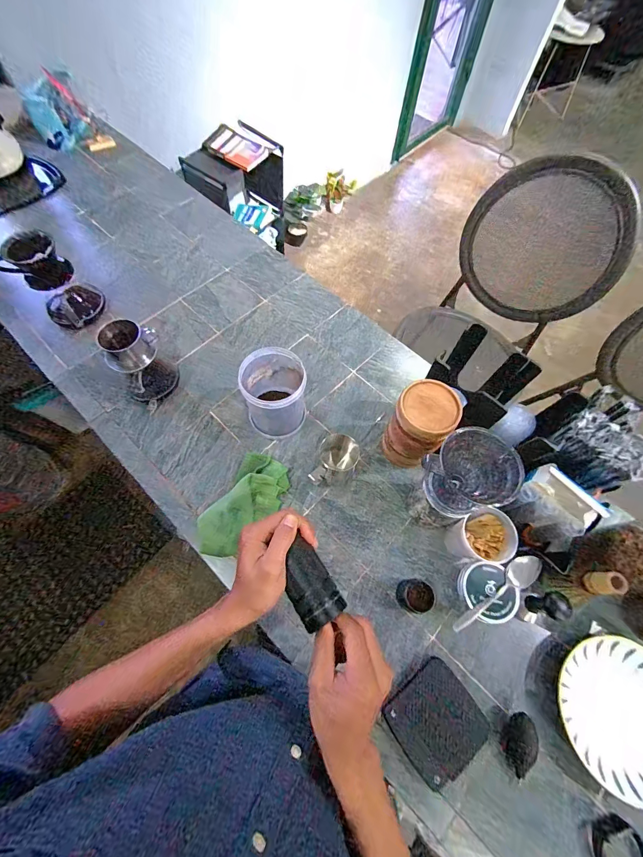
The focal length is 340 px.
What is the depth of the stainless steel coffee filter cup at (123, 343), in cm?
62.4
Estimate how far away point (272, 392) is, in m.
0.60
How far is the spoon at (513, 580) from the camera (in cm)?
51.8
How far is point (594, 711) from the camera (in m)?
0.51
